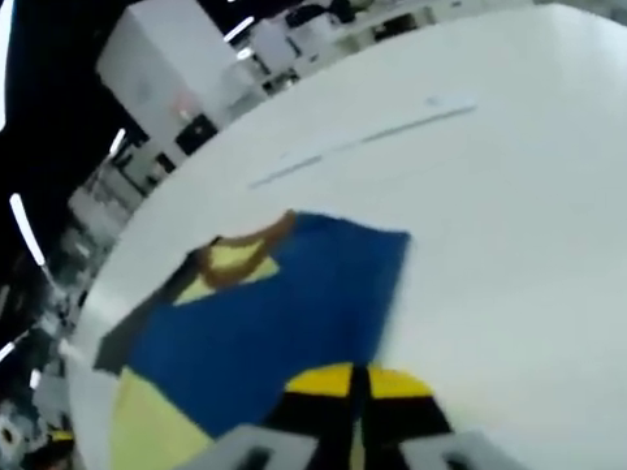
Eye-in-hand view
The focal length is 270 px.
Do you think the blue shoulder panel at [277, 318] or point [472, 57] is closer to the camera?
Of the blue shoulder panel at [277, 318] and point [472, 57], the shallower in depth is the blue shoulder panel at [277, 318].

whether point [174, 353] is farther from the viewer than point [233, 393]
Yes.

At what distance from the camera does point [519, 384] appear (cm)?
The camera depth at point [519, 384] is 7.3 centimetres.

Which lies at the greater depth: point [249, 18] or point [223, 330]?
As for point [249, 18] and point [223, 330], the farther away is point [249, 18].

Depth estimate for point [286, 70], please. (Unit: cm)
The camera's distance to point [286, 70] comes out to 201.2 centimetres.

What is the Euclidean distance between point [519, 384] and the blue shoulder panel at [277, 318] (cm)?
The vector from point [519, 384] to the blue shoulder panel at [277, 318] has a length of 14.4 centimetres.

